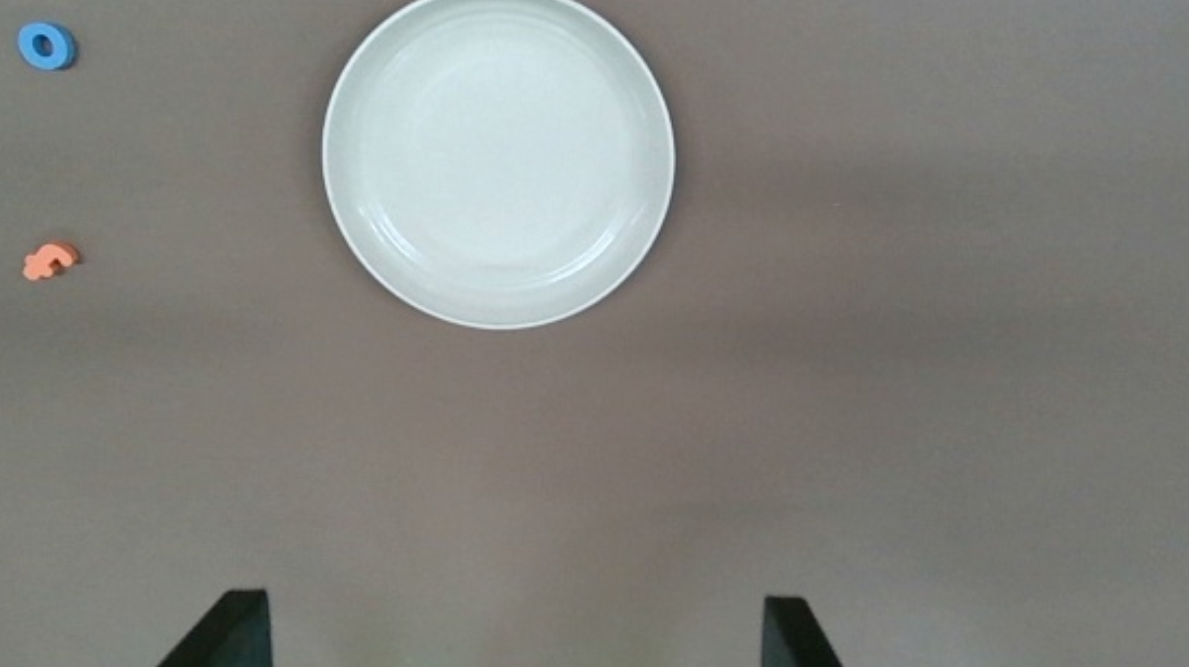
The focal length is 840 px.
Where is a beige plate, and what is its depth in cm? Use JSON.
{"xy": [499, 154], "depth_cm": 49.1}
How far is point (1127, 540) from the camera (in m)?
0.633
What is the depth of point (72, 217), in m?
0.494
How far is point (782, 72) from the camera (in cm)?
48.5
